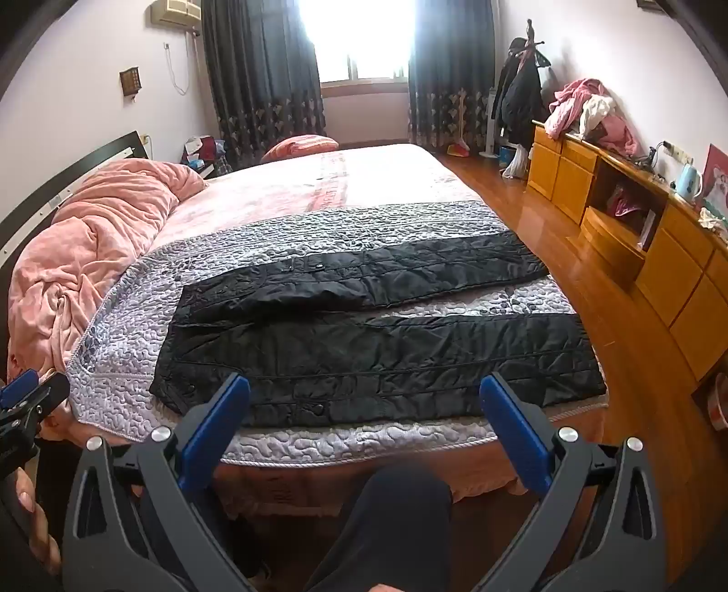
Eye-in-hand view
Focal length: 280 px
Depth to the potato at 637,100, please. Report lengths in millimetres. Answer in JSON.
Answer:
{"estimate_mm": null}
In this picture, how far from the camera is the spot at pixel 303,470 in millimetres? Answer in JSON.
Answer:
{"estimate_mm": 374}
Give a pixel on any pants, and its distance along the optical axis in millimetres. Answer in JSON.
Answer:
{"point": [409, 350], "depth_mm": 492}
What's the depth to the spot at pixel 177,170 in millimetres? Answer in JSON.
Answer:
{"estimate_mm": 1247}
